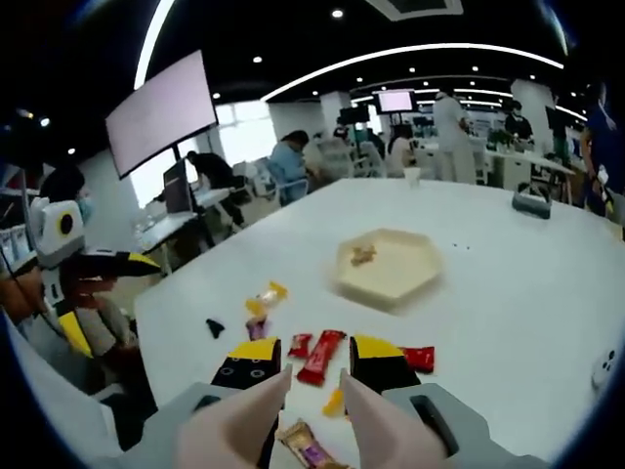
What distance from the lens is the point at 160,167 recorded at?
317.3 cm

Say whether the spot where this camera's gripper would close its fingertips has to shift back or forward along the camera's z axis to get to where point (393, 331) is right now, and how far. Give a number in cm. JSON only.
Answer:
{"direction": "forward", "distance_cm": 12.9}

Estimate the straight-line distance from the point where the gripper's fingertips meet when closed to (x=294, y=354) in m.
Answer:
0.159

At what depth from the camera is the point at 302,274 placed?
0.428 metres

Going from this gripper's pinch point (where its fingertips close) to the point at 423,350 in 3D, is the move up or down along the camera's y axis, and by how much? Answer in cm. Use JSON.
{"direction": "down", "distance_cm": 7.8}

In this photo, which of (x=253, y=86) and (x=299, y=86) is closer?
(x=253, y=86)

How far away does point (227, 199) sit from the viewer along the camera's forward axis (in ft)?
7.453

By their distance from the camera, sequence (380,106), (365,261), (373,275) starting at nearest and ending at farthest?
(373,275), (365,261), (380,106)

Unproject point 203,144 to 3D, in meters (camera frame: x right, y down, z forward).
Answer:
(-2.592, -2.257, 3.869)

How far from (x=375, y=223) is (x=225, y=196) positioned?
6.460 ft

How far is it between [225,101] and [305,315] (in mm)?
5657

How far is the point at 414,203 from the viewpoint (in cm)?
64.0

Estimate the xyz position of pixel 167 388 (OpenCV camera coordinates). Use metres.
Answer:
(-0.239, 0.235, 0.202)

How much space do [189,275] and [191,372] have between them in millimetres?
354

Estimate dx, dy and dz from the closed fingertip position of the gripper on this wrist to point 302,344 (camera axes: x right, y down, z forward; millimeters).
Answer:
(-30, 84, 130)

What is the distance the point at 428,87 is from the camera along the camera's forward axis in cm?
402.0

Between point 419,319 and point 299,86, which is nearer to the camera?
point 419,319

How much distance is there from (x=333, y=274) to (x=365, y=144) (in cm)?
211.0

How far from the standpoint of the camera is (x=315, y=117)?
18.574 feet

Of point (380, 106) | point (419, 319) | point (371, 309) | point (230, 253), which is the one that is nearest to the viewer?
point (419, 319)

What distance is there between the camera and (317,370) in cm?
21.7

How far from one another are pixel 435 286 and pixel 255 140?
18.346ft

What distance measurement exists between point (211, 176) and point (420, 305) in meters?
2.982

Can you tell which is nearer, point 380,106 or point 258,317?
point 258,317

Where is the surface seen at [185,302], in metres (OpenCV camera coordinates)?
(-0.314, 0.144, 0.409)

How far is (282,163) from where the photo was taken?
6.135 ft

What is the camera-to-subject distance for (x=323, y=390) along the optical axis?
201mm
